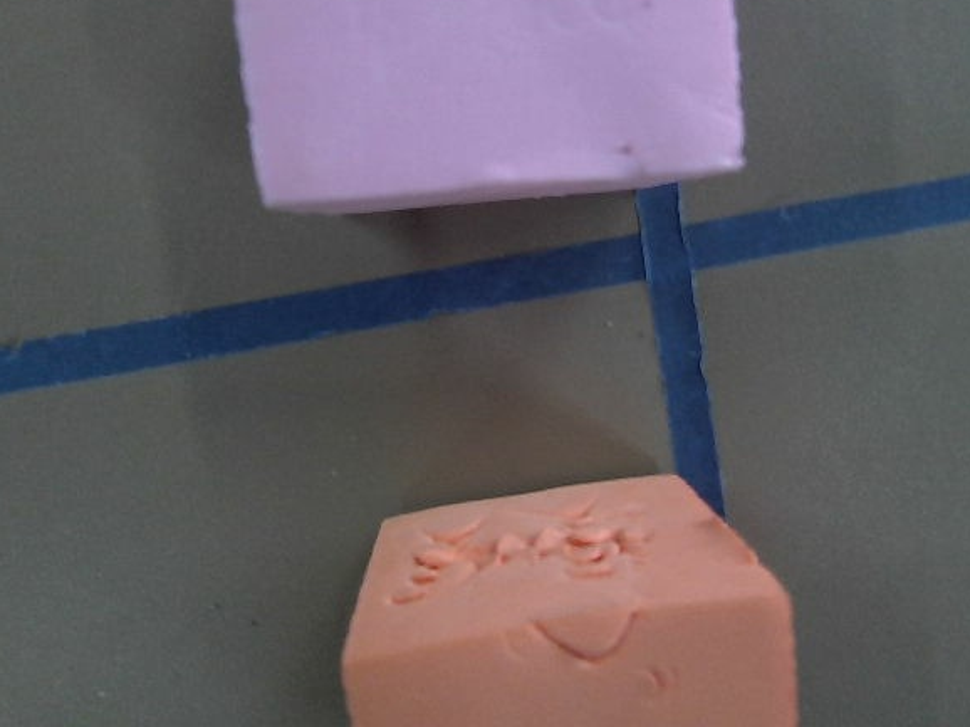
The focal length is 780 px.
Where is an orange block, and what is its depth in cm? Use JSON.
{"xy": [571, 627], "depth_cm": 10.4}
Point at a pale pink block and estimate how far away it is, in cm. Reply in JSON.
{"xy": [479, 56], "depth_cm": 9.5}
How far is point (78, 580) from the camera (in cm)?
15.7
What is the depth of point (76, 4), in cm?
14.3
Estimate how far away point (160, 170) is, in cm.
14.8
